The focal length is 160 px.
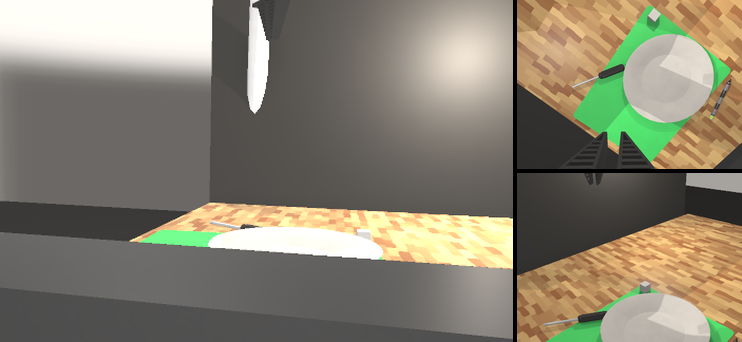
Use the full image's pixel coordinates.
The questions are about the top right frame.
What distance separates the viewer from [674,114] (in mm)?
421

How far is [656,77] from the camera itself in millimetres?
412

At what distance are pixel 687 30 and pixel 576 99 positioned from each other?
1.128 feet

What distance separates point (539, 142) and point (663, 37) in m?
1.405

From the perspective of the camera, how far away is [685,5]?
376mm

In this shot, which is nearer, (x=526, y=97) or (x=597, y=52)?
(x=597, y=52)

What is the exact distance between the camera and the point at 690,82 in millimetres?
413

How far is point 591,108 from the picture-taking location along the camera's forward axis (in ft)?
1.440

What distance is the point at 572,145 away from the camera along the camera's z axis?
4.343 feet

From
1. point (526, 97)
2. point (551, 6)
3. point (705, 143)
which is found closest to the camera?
point (551, 6)

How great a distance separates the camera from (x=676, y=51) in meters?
0.392

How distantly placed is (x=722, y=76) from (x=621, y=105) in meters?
0.282

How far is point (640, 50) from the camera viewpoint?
381 millimetres

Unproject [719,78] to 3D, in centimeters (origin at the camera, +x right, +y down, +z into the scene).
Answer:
(23.9, -1.4, 41.4)

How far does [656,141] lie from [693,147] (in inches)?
4.39

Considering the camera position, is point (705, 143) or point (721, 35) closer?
point (721, 35)

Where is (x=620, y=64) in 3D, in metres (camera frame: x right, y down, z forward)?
(-0.024, -0.054, 0.409)
